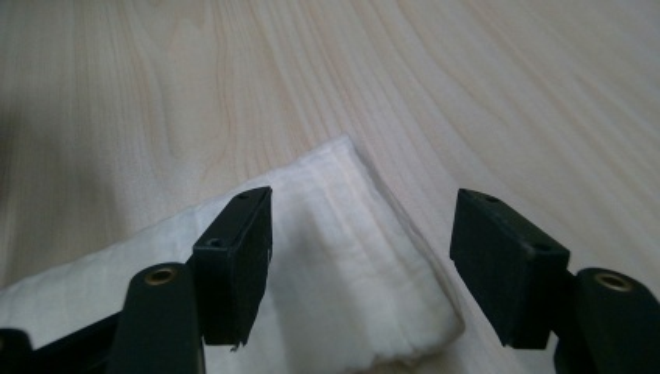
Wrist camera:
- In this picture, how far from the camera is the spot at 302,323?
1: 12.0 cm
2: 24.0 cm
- 1
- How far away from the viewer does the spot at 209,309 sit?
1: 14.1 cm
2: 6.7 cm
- 2
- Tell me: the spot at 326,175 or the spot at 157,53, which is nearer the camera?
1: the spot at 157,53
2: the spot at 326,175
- 2
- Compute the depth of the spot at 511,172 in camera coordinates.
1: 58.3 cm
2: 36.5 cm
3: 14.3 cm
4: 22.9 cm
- 3
